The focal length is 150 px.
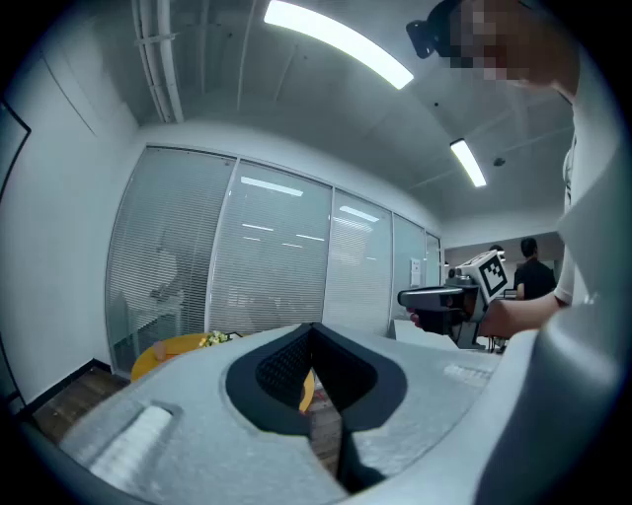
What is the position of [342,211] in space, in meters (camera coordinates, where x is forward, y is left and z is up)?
(1.774, -0.338, 0.482)

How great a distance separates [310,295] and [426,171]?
3.36m

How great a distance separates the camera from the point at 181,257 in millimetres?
1010

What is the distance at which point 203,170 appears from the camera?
1.13 meters

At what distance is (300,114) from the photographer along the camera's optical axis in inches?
65.25

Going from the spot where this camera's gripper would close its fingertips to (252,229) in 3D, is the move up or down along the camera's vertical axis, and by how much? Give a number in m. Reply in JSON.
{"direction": "up", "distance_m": 0.250}

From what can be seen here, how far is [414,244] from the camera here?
8.090 feet

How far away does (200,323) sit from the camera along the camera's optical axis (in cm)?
101.7

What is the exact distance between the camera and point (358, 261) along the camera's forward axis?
5.911ft

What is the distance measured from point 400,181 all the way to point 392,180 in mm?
259

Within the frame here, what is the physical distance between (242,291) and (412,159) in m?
3.46

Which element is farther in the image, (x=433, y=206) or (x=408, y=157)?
(x=433, y=206)

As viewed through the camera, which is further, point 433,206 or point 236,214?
point 433,206

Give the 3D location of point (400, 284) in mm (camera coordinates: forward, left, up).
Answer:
(2148, -1362, -537)

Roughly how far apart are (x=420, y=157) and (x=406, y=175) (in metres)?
0.45

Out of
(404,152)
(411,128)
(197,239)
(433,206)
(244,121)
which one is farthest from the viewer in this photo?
(433,206)

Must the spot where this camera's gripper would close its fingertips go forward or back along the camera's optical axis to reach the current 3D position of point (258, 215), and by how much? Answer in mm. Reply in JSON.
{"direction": "forward", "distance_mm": 1220}

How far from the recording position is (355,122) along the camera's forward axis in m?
1.89

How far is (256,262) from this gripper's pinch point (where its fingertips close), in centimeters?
129.0

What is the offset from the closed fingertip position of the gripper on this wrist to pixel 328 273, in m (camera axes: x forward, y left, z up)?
(1.484, -0.142, -0.195)

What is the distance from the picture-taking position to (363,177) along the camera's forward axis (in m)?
2.04

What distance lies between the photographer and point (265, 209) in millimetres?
1365

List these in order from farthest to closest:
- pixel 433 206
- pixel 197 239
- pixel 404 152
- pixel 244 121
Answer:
pixel 433 206 → pixel 404 152 → pixel 244 121 → pixel 197 239

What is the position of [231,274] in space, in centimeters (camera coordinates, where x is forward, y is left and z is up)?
(118.1, 71.3, -20.6)

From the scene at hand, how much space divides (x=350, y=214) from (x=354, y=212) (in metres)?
0.08

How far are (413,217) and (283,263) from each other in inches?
103.10
